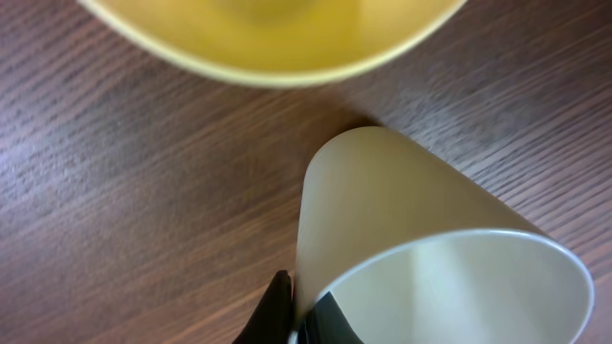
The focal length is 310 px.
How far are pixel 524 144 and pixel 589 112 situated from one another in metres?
0.037

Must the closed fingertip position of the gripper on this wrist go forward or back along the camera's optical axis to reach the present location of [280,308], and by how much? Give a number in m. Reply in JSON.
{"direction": "back", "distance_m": 0.027}

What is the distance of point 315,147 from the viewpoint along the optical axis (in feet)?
0.477

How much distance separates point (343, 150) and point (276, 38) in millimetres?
50

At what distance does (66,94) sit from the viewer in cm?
12.1

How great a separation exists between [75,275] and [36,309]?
2.9 cm

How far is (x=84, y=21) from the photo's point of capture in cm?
11.3

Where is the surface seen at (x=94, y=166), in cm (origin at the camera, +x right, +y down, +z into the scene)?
(-9.1, -0.2, 13.3)

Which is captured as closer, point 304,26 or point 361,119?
point 304,26

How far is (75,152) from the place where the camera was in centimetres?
13.0

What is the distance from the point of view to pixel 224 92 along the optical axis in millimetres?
130

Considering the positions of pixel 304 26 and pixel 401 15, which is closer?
pixel 401 15

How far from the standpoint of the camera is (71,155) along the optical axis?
5.12 inches

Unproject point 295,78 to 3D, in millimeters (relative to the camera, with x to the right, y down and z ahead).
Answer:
(-1, -15, 50)

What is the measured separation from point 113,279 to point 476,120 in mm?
199

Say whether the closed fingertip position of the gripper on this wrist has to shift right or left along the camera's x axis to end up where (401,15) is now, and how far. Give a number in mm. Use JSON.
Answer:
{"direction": "right", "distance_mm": 20}

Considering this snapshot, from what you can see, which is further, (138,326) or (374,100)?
(138,326)

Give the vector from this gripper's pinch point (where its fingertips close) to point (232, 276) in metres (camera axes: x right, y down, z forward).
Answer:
(-0.038, 0.022, 0.072)

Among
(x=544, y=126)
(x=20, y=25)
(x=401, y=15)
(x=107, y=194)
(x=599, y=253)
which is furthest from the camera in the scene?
(x=599, y=253)

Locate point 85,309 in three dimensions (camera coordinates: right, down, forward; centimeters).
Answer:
(-11.3, 7.2, 16.0)

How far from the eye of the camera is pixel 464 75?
5.64 inches

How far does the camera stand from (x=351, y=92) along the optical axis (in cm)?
13.8

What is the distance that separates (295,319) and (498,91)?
14.4cm

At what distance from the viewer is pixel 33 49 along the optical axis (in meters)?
0.114

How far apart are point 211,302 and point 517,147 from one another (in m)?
0.185

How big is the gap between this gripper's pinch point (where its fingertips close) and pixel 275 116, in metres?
0.073

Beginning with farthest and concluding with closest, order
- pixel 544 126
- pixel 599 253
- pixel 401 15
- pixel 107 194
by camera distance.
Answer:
pixel 599 253 → pixel 544 126 → pixel 107 194 → pixel 401 15
